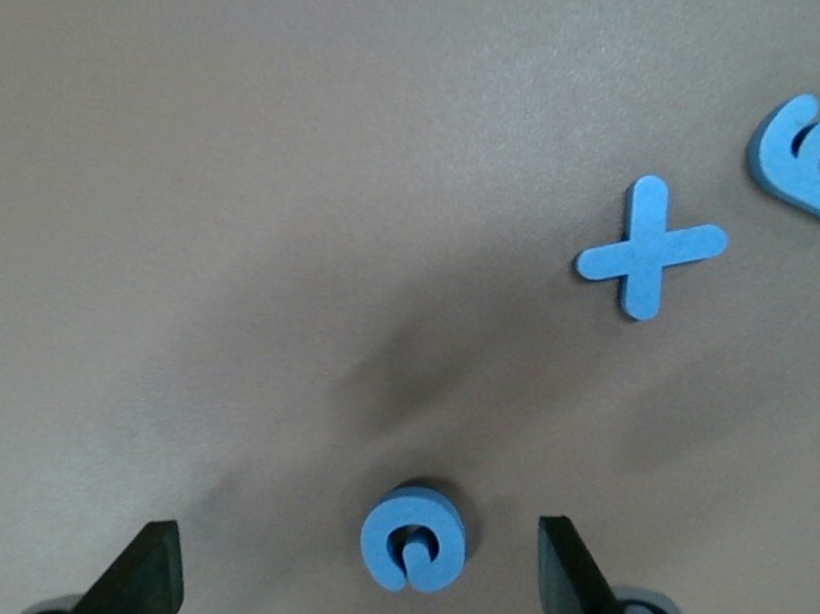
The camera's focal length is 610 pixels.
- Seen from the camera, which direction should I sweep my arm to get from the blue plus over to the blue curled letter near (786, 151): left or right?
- right
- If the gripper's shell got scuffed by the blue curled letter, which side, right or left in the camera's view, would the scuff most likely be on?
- right
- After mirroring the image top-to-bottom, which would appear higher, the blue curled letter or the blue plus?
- the blue plus
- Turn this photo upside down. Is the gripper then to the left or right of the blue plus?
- right
